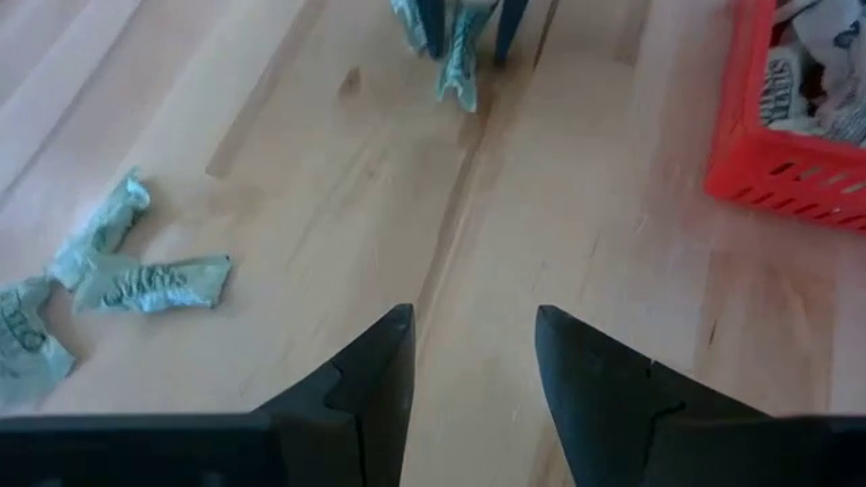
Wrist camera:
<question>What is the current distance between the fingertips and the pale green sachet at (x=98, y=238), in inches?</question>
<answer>6.9</answer>
